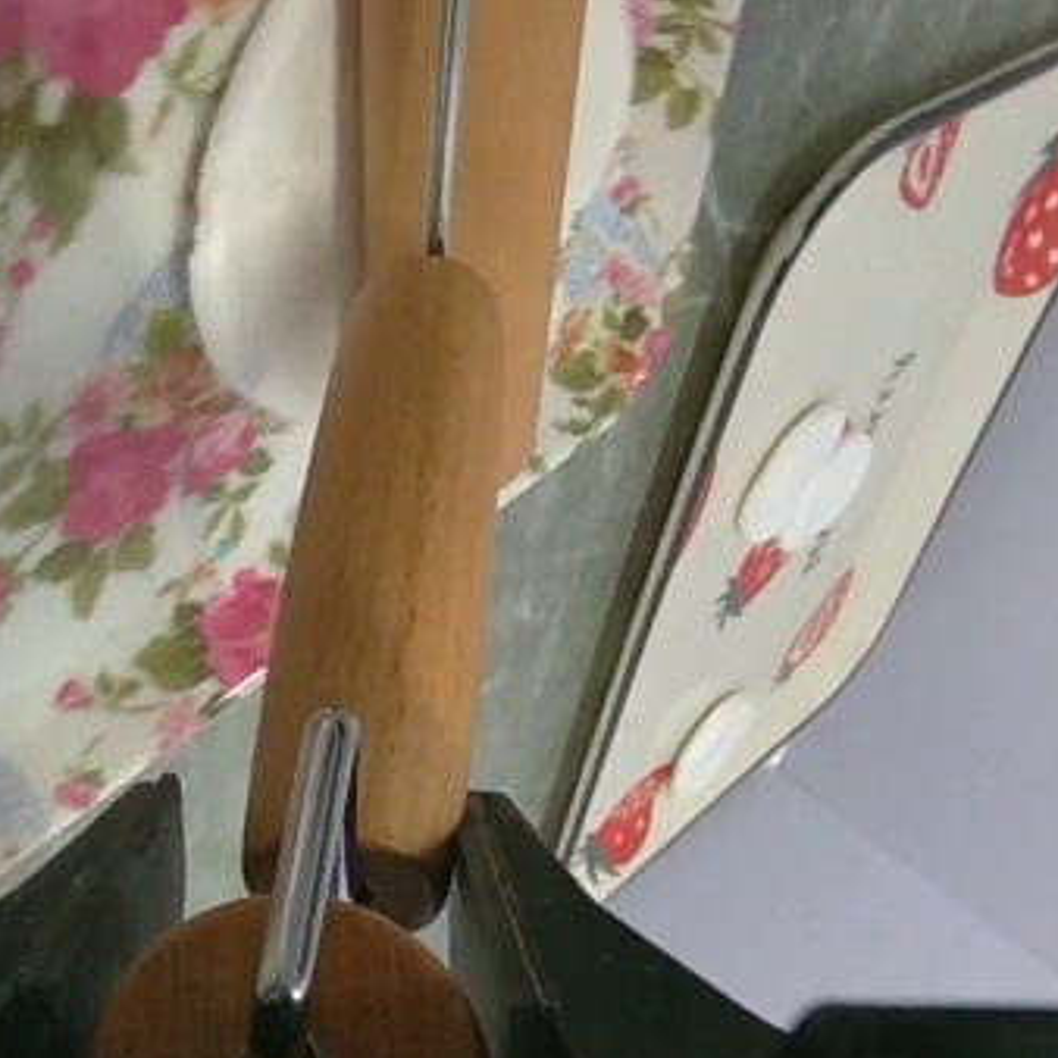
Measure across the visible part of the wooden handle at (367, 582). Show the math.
Actual size ~ 2.2 cm
Edges: (290, 569), (485, 602)
Size in the image = sqrt((485 - 290)**2 + (602 - 569)**2) = 198 px
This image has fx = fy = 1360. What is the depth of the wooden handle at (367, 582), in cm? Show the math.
Distance from the camera = focal length * actual size / size in the image = 1360 * 2.2 / 198 = 15.1 cm
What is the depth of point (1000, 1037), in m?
0.034
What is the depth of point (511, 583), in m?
0.373
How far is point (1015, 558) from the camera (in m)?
0.656
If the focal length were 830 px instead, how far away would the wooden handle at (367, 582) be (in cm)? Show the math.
Distance from the camera = focal length * actual size / size in the image = 830 * 2.2 / 198 = 9.2 cm
